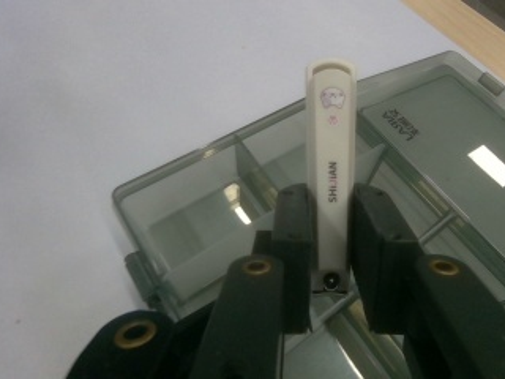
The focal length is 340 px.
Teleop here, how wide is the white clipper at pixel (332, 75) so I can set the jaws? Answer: approx. 1.1 cm
